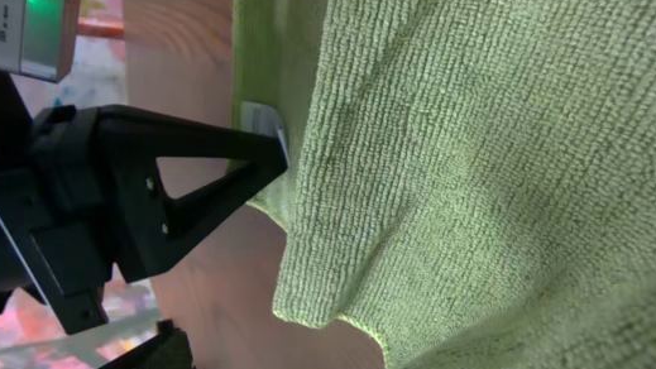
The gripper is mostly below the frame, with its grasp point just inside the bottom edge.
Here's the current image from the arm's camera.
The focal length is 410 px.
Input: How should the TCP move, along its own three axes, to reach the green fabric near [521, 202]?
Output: 0.039 meters right, 0.031 meters up, 0.021 meters forward.
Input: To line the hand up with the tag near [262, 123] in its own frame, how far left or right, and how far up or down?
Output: 0.051 meters left, 0.026 meters up.
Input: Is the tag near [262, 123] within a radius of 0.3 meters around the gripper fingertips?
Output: Yes.
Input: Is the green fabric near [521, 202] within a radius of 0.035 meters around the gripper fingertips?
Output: No.
